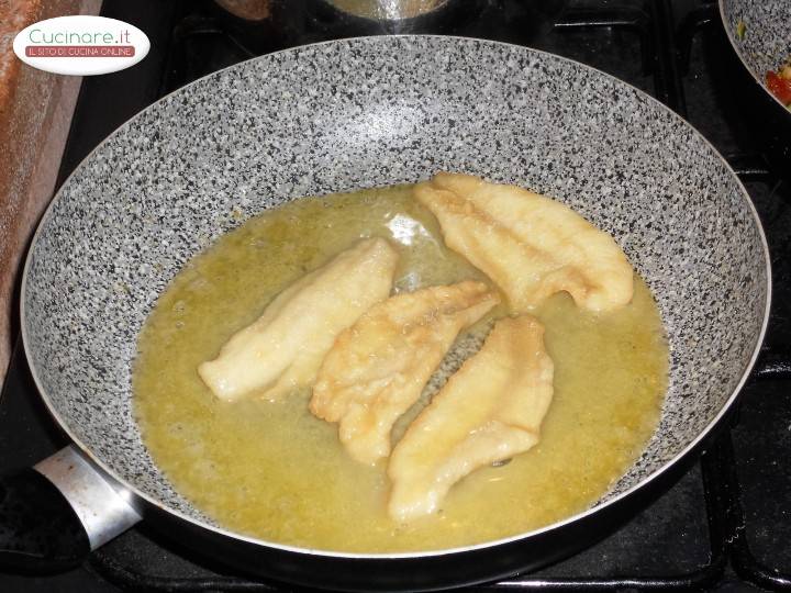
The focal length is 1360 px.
How wide does the hand have to open to take the battered fish fillet located at (528, 243) (centimetres)? Reply in plain English. -> The real width of the battered fish fillet located at (528, 243) is roughly 4.9 cm.
Let me know the length of the pan rim located at (399, 556). In centimetres, please. Reply in plain English. -> A ruler laid along the pan rim located at (399, 556) would read about 25.7 cm.
